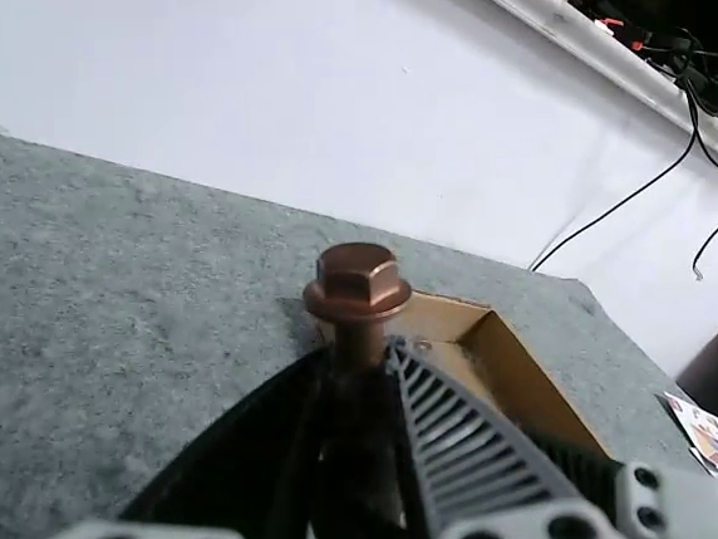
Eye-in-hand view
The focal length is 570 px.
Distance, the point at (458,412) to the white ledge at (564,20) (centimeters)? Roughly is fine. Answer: 50 cm
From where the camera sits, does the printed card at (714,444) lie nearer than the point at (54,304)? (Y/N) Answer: N
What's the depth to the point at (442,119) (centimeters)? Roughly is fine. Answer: 53 cm
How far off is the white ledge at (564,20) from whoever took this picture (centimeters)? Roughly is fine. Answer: 51 cm
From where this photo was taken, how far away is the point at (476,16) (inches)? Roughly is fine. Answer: 19 in
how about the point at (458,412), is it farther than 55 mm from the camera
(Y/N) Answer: Y
